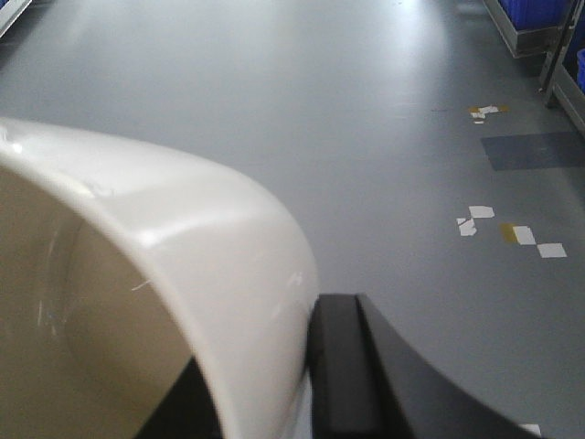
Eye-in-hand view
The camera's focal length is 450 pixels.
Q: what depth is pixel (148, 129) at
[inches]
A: 72.4 inches or so.
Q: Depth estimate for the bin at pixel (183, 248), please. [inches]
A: 3.5 inches from the camera.
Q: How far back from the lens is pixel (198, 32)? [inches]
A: Pixel (198, 32) sits about 91.9 inches away.
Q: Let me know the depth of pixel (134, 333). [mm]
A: Pixel (134, 333) sits about 183 millimetres away.
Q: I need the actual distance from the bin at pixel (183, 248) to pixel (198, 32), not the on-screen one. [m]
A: That's roughly 2.459 metres.
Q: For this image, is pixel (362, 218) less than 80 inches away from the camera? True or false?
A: true
